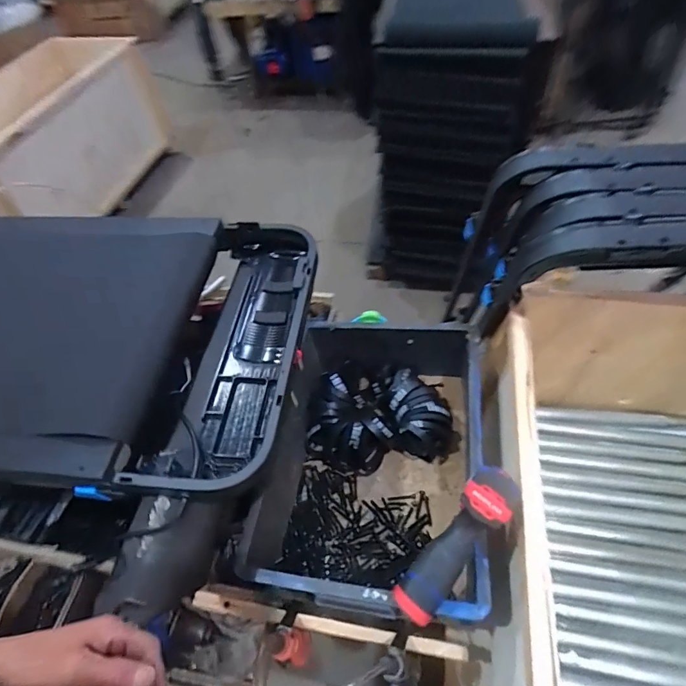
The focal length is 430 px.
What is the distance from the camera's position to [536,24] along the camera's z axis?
1055 millimetres

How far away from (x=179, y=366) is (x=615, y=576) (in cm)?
102.3

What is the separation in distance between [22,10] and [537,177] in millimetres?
2476

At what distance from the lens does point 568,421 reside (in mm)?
958

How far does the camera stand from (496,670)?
64.2cm

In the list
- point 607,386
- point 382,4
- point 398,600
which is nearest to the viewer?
point 398,600

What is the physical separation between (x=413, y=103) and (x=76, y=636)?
4.203 feet

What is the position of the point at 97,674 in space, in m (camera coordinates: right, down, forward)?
(-0.213, 0.287, 0.368)

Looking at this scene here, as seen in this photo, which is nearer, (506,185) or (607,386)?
(506,185)

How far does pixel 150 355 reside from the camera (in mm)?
1044

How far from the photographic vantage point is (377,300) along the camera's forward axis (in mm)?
1936

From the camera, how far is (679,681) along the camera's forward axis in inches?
26.87

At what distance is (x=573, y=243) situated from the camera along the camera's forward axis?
55.2 cm

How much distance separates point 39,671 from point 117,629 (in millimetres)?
61

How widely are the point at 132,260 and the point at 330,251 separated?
1.16 m

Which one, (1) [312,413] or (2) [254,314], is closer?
(2) [254,314]

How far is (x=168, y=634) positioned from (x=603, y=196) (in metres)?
0.94

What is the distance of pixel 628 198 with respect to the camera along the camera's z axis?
0.59m

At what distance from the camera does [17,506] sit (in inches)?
31.81

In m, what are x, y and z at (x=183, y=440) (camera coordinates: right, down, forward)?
(-0.214, 0.130, 0.568)

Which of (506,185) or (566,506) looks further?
(566,506)

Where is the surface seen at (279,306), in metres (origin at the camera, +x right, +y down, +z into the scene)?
(-0.109, -0.061, 0.721)

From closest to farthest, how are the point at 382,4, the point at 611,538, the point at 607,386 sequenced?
the point at 611,538, the point at 607,386, the point at 382,4
